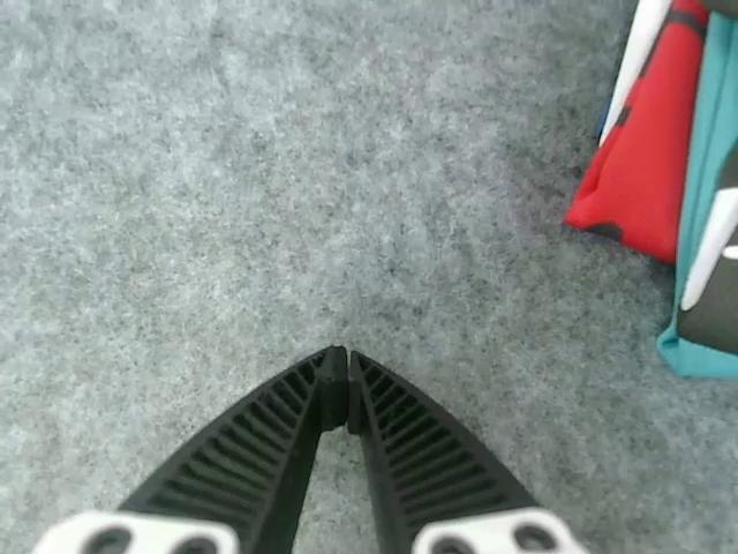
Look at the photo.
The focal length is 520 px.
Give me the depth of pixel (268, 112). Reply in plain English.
It's roughly 143 mm from the lens.
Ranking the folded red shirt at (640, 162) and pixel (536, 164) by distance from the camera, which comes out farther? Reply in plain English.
Pixel (536, 164) is the more distant one.
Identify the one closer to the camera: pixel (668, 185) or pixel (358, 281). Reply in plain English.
It looks like pixel (668, 185) is nearer.
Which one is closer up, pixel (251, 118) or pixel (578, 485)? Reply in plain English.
It looks like pixel (578, 485) is nearer.
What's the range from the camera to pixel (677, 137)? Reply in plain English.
The depth is 113 mm.
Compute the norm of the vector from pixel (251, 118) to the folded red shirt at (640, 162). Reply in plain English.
Around 99 mm.
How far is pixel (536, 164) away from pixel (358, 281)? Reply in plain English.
Just about 57 mm.
